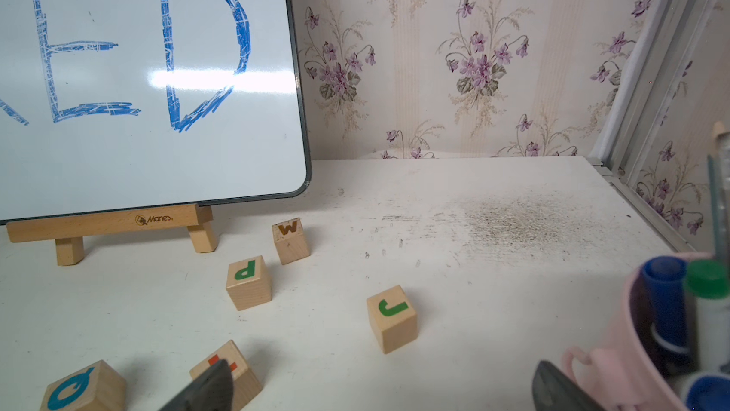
Which is closer to the camera if you compare the white board seen at (x=134, y=96) and the wooden block seen at (x=88, y=395)?

The wooden block.

need width of the light-wood letter block seen at (x=392, y=313)

About 3.3 cm.

Okay, the pink cup seen at (x=621, y=379) versus the light-wood letter block seen at (x=392, y=313): which one's closer to the camera?

The pink cup.

